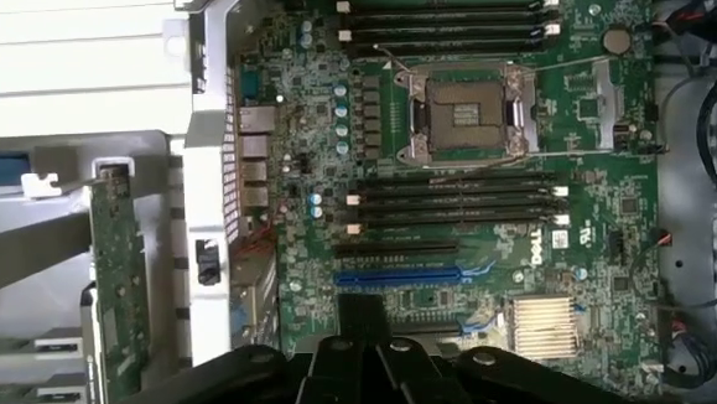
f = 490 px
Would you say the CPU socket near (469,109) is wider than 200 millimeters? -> nope
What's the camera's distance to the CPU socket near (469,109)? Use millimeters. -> about 356 millimeters
